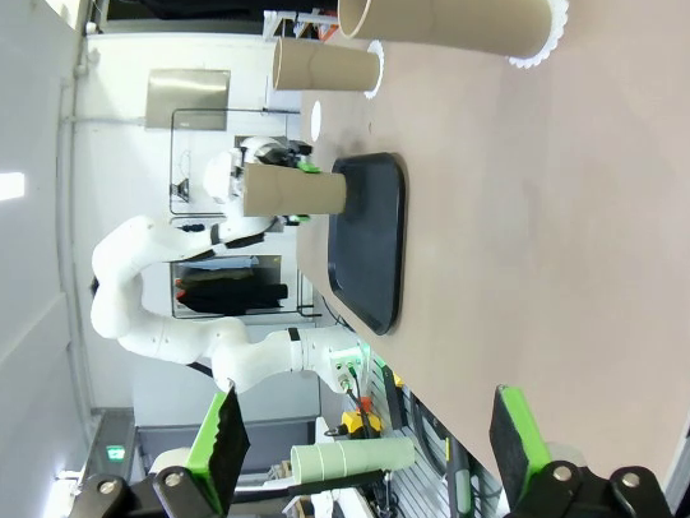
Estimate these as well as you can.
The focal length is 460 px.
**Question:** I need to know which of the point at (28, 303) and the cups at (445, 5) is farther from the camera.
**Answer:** The point at (28, 303)

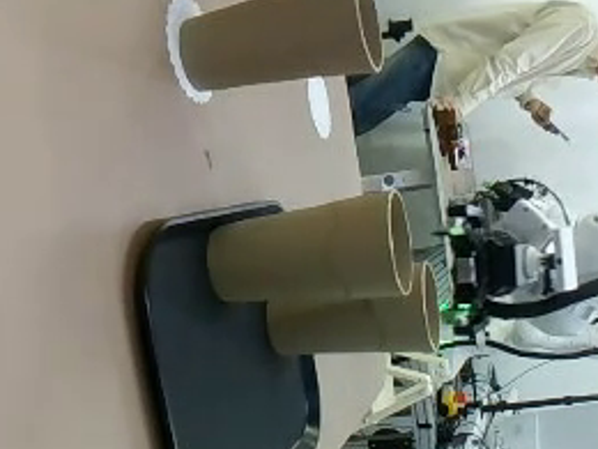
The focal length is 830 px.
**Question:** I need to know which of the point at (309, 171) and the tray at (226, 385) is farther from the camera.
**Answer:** The point at (309, 171)

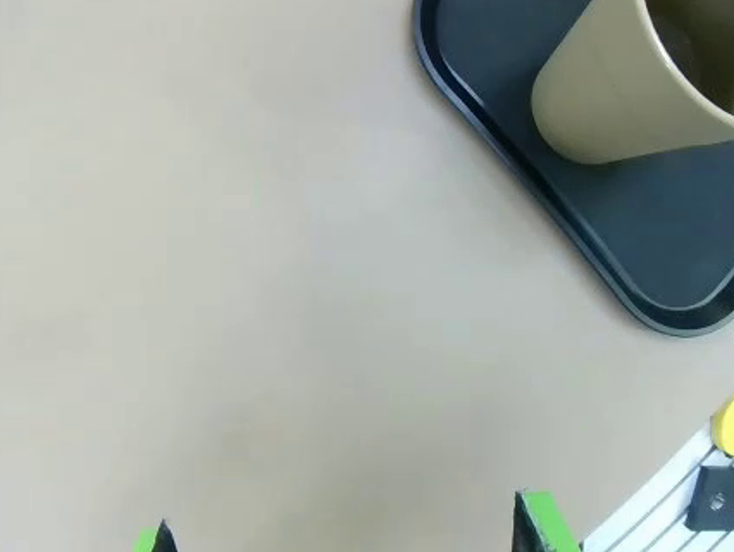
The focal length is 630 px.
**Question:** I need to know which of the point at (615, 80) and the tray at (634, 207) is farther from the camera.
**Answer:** The tray at (634, 207)

